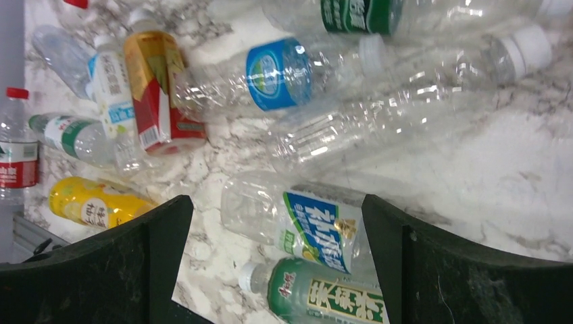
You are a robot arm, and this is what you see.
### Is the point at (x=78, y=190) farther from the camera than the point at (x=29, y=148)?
no

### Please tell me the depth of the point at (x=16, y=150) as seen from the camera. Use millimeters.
I'd estimate 550 mm.

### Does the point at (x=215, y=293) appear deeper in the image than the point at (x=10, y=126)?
no

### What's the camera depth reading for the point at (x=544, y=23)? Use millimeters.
Estimated at 213 mm.

